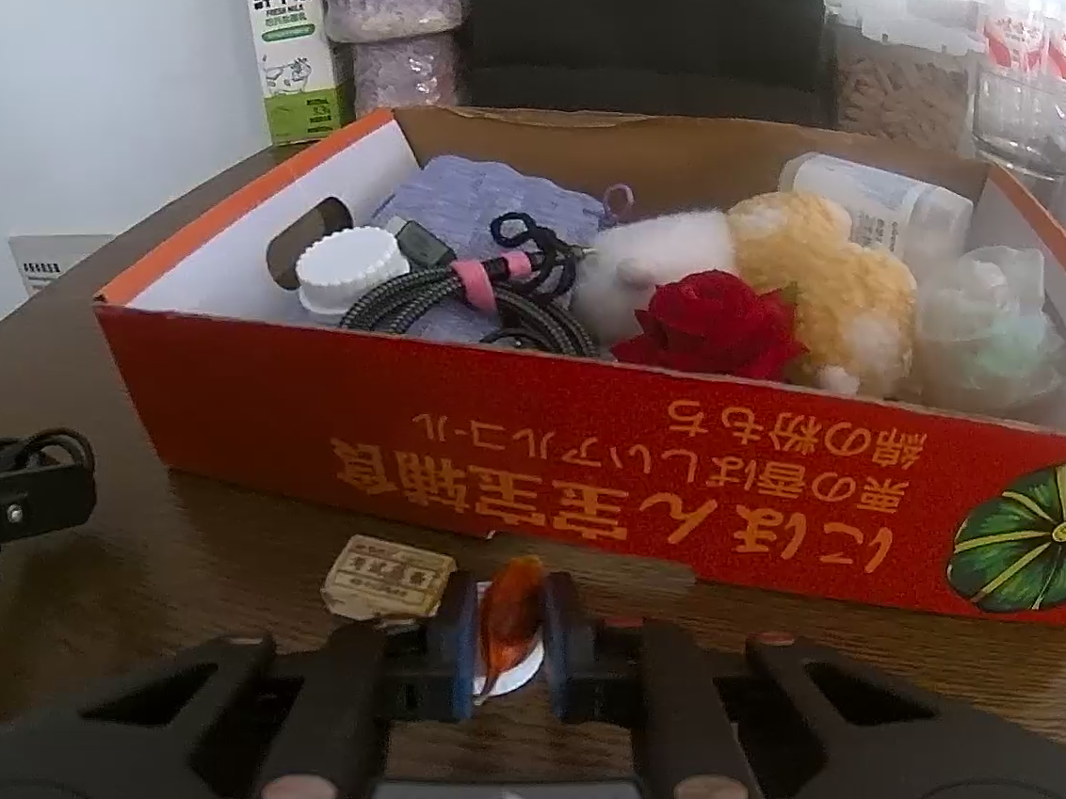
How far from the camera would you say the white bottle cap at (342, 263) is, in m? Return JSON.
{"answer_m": 0.24}
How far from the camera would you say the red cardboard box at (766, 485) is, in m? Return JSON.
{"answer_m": 0.16}
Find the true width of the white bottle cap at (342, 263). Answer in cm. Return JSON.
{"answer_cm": 4}
